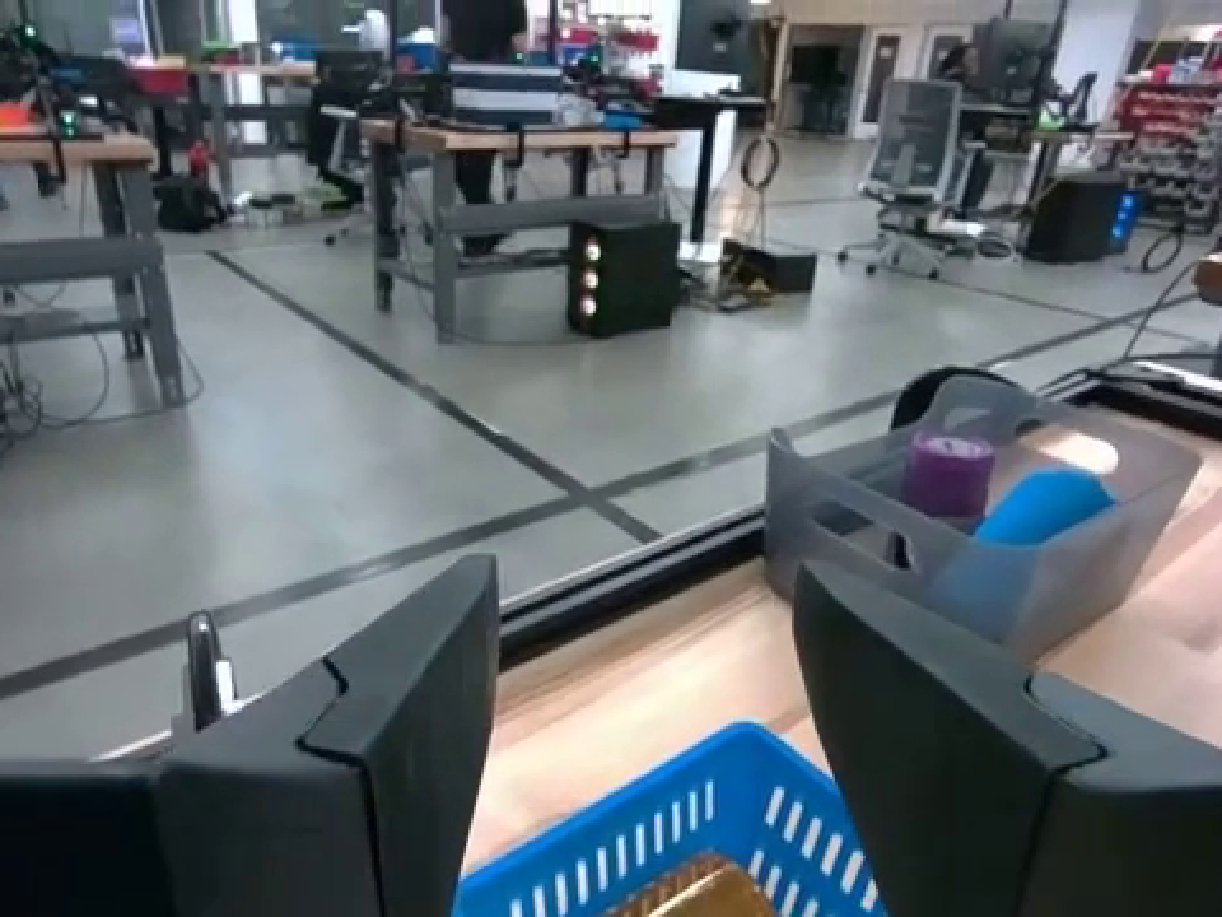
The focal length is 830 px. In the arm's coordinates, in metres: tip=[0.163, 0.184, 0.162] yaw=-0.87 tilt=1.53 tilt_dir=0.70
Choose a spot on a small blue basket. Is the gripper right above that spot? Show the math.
Small blue basket: pixel (675, 816)
Where the gripper would land: below the picture
Error right in the picture ~ 0.027 m
Error up in the picture ~ 0.087 m
Picture right, in the arm's axes = (cos(yaw), sin(yaw)) = (cos(-0.87), sin(-0.87)) = (0.645, -0.764)
Picture up, in the arm's axes = (-sin(yaw), cos(yaw)) = (0.764, 0.645)
Move = error right * picture right + error up * picture up = 0.027 * (0.645, -0.764) + 0.087 * (0.764, 0.645) = (0.084, 0.035) m
Target = tip + move = (0.163, 0.184) + (0.084, 0.035) = (0.247, 0.219) m
Distance to move = sqrt(0.084**2 + 0.035**2) = 0.091 m
Lined up (within 0.02 m)? 0.091 >= 0.02, so no
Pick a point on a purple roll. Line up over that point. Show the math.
Purple roll: pixel (948, 472)
Where the gripper would land: below the picture
Error right in the picture ~ 0.202 m
Error up in the picture ~ 0.327 m
Picture right, in the arm's axes = (cos(yaw), sin(yaw)) = (cos(-0.87), sin(-0.87)) = (0.645, -0.764)
Picture up, in the arm's axes = (-sin(yaw), cos(yaw)) = (0.764, 0.645)
Move = error right * picture right + error up * picture up = 0.202 * (0.645, -0.764) + 0.327 * (0.764, 0.645) = (0.380, 0.057) m
Target = tip + move = (0.163, 0.184) + (0.380, 0.057) = (0.543, 0.241) m
Distance to move = sqrt(0.380**2 + 0.057**2) = 0.384 m
Lined up already (within 0.02 m)? 0.384 >= 0.02, so no
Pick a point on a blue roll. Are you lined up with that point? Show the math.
Blue roll: pixel (1045, 500)
Where the gripper would land: below the picture
Error right in the picture ~ 0.210 m
Error up in the picture ~ 0.248 m
Picture right, in the arm's axes = (cos(yaw), sin(yaw)) = (cos(-0.87), sin(-0.87)) = (0.645, -0.764)
Picture up, in the arm's axes = (-sin(yaw), cos(yaw)) = (0.764, 0.645)
Move = error right * picture right + error up * picture up = 0.210 * (0.645, -0.764) + 0.248 * (0.764, 0.645) = (0.325, 0.000) m
Target = tip + move = (0.163, 0.184) + (0.325, 0.000) = (0.488, 0.184) m
Distance to move = sqrt(0.325**2 + 0.000**2) = 0.325 m
Lined up (within 0.02 m)? 0.325 >= 0.02, so no
